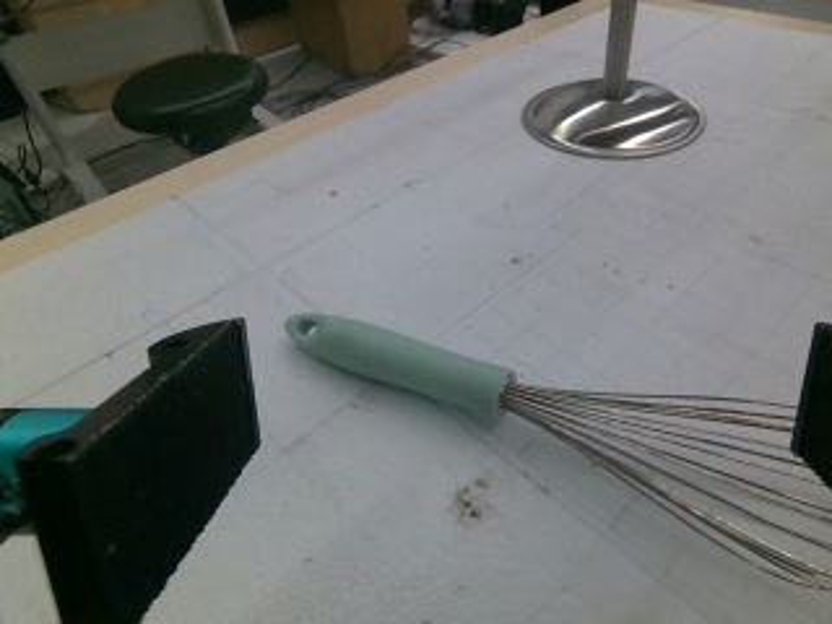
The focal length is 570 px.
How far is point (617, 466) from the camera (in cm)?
23.6
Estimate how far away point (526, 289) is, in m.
0.322
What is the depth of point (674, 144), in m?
0.429
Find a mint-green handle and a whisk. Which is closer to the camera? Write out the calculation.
Mint-green handle: at (354, 344), depth ≈ 27.1 cm
Whisk: at (695, 448), depth ≈ 24.0 cm
Compare the depths: 24.0 < 27.1
Closer: whisk
